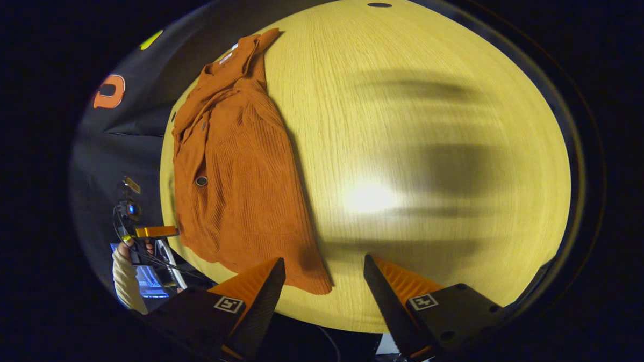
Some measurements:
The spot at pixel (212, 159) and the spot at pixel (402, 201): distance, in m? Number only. 0.245
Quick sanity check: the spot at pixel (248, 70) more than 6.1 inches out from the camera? Yes.
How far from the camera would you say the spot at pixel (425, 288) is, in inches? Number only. 2.8
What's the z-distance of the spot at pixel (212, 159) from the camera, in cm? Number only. 21.2
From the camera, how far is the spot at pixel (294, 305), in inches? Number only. 6.6
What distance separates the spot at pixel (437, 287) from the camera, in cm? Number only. 7.0
